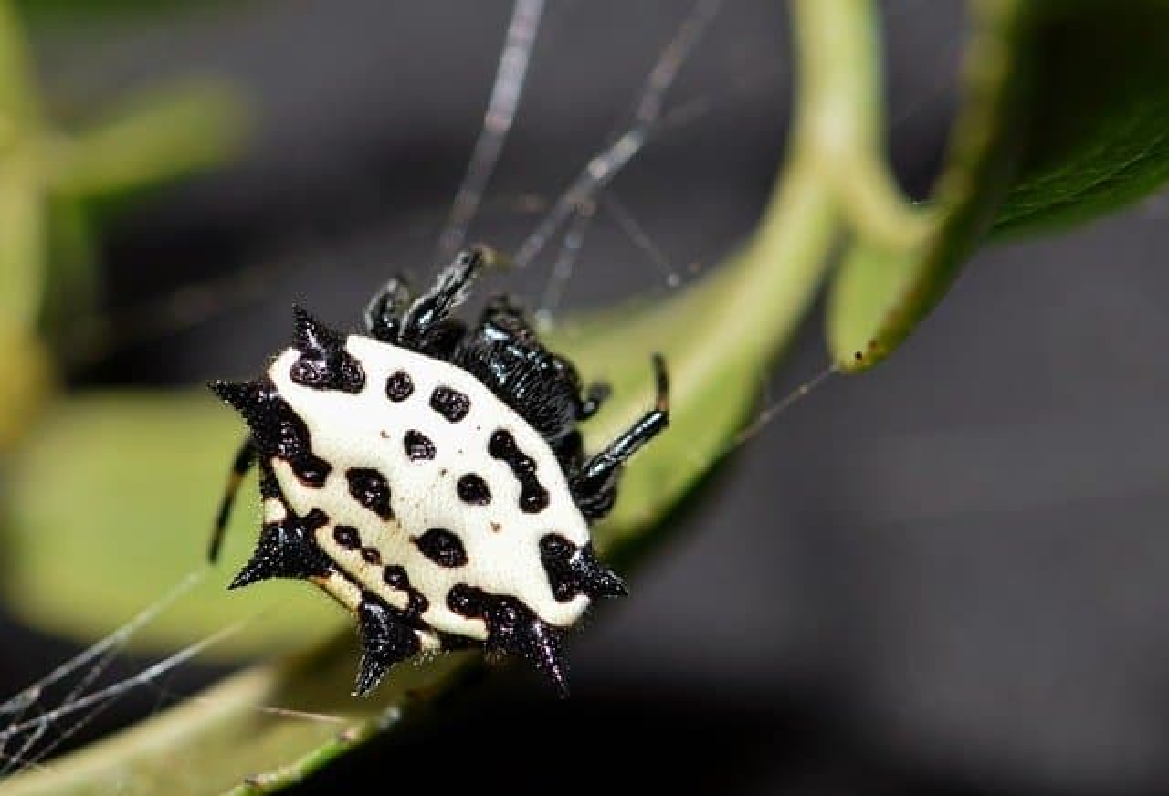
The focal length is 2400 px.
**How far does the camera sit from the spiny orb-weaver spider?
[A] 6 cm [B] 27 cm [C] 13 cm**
[A]

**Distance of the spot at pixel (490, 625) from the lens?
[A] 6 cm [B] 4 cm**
[A]

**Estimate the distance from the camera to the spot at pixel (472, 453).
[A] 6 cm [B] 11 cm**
[A]

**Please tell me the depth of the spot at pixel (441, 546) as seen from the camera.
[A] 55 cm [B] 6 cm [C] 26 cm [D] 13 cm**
[B]

